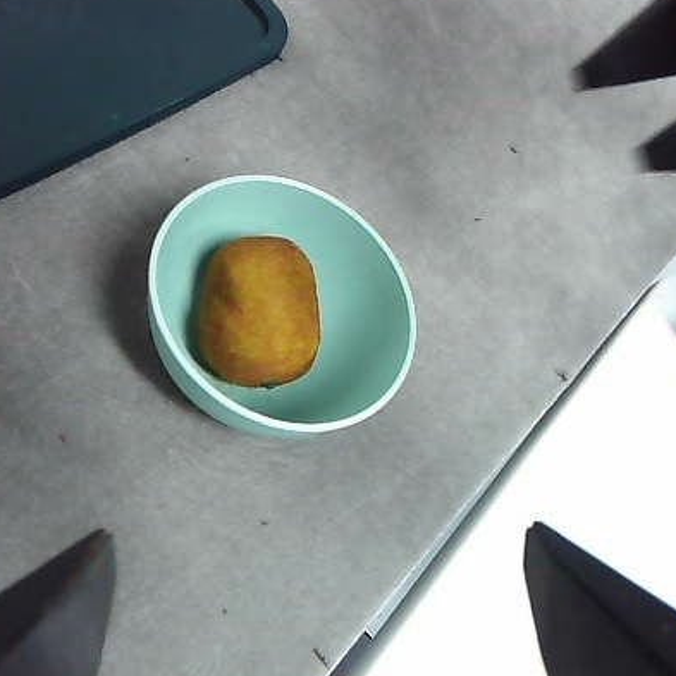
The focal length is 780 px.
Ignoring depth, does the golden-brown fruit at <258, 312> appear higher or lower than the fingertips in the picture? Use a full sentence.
The golden-brown fruit at <258, 312> is higher in the picture.
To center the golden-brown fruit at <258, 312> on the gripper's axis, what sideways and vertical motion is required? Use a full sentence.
To line the gripper up with the golden-brown fruit at <258, 312> in its own frame, it should move 0.029 m left and 0.028 m down.
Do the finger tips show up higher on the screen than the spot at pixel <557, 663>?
Yes.
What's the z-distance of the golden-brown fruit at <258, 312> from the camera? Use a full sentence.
The distance between the lens and the golden-brown fruit at <258, 312> is 0.338 m.
